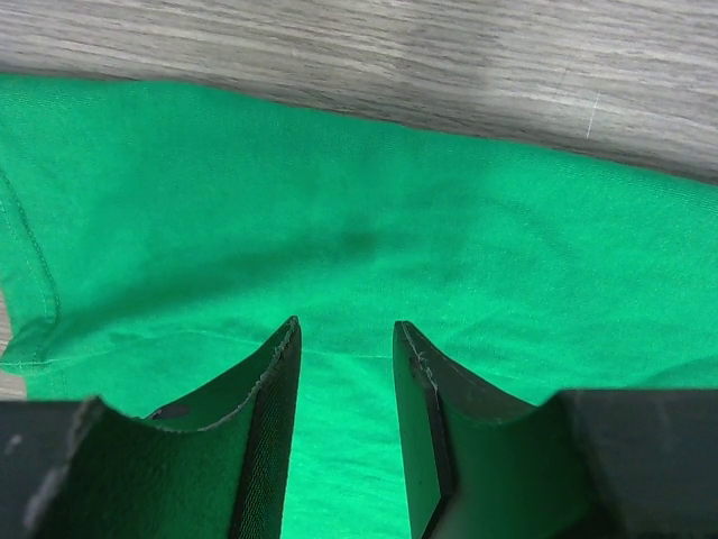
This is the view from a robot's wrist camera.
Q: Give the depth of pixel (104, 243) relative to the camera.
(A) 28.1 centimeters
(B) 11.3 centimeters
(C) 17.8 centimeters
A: (C) 17.8 centimeters
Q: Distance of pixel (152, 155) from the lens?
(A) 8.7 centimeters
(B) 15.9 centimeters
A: (B) 15.9 centimeters
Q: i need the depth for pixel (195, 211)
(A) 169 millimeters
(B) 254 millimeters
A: (A) 169 millimeters
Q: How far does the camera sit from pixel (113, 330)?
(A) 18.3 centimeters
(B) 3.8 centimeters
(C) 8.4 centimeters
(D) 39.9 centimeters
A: (A) 18.3 centimeters
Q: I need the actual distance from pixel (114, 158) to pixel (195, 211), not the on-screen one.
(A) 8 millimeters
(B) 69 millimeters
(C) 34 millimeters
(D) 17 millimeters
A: (C) 34 millimeters
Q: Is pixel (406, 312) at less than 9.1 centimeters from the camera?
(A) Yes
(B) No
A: (B) No
